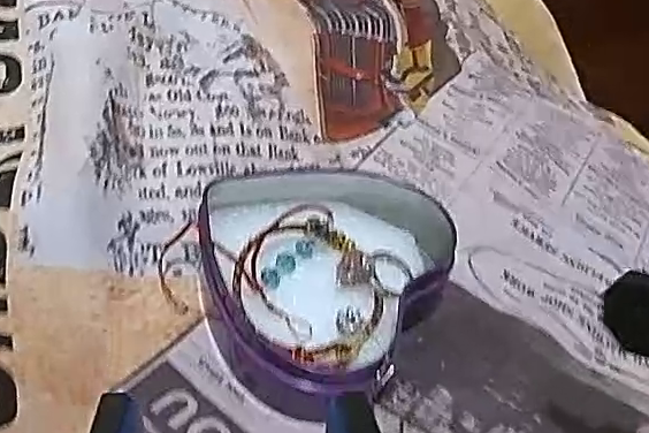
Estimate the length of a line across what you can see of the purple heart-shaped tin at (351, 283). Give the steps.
True size ~ 9.2 cm
Endpoints: (204, 283), (445, 283)
Size in the image = 445 - 204 = 241 px
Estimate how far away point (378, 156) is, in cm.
33.7
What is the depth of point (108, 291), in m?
0.27
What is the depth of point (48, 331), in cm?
24.5
